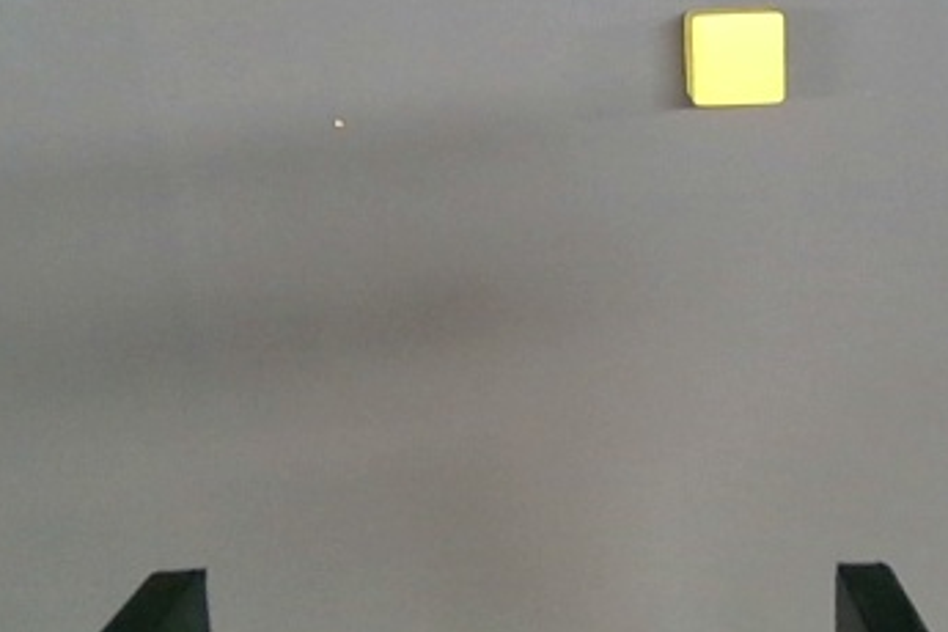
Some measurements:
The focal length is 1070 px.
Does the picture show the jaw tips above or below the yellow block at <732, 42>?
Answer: below
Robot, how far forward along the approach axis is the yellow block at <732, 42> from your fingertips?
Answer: 42 centimetres
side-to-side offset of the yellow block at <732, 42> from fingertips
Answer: 9 centimetres to the right
